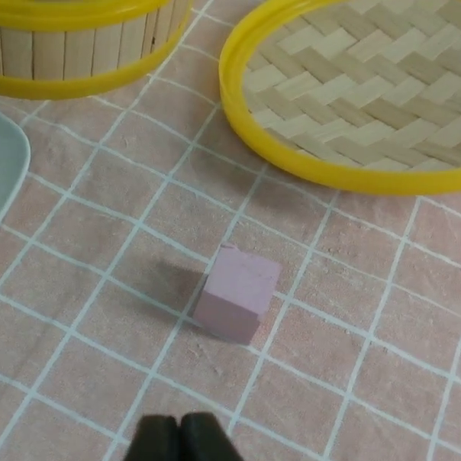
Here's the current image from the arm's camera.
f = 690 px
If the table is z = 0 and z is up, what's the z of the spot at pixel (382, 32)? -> about 1.2 inches
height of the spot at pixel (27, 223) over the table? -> about 0.0 inches
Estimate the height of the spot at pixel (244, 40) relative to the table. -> about 0.6 inches
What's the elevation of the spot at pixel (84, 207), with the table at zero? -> about 0.0 inches
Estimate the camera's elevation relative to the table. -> about 13.1 inches
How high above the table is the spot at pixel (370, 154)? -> about 0.7 inches
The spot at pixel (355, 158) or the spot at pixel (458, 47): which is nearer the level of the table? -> the spot at pixel (355, 158)
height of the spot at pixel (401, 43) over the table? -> about 1.2 inches
